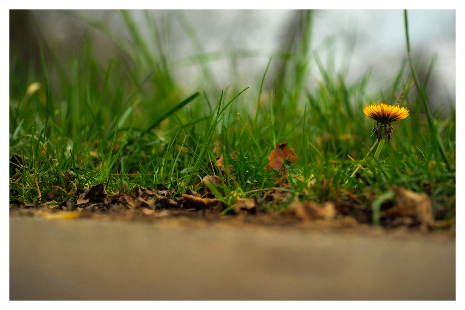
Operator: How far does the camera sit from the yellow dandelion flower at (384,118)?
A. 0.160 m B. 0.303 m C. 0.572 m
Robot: B
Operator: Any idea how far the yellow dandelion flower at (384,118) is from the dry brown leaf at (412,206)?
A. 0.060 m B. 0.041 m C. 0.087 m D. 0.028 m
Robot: C
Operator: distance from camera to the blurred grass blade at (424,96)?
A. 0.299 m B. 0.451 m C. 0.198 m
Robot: A
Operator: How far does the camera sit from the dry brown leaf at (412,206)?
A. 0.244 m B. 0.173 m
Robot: A
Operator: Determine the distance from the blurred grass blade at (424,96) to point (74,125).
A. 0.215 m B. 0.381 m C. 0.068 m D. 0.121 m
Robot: B
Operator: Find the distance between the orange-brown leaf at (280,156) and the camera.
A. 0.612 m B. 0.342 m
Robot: B
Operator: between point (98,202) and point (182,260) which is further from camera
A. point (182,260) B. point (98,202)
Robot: B
